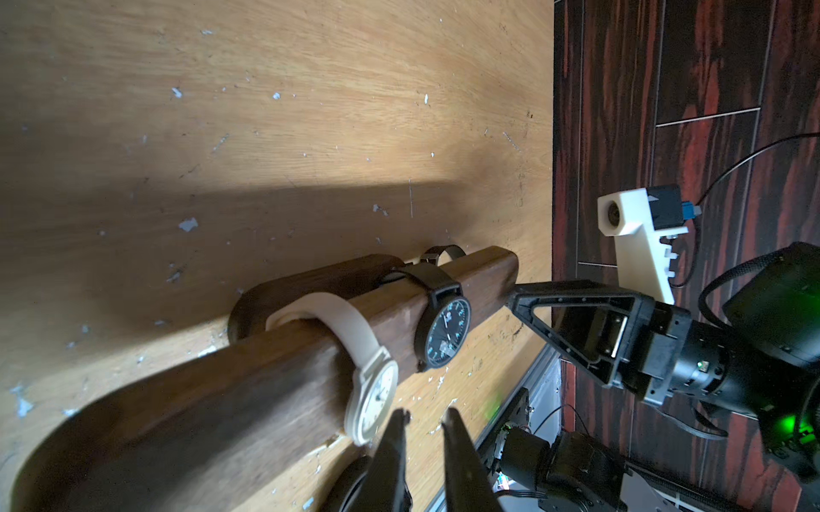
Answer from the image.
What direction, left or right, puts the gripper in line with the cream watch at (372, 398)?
left
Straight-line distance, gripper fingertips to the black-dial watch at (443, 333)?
0.058 m
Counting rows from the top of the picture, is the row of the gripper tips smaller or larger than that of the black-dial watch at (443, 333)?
larger
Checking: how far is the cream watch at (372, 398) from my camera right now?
0.116 m
